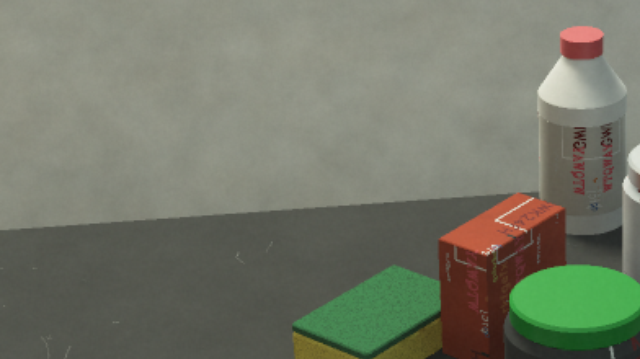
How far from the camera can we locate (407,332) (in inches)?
57.63

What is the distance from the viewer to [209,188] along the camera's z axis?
2043 mm

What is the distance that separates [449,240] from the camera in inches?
57.23

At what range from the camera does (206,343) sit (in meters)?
1.524
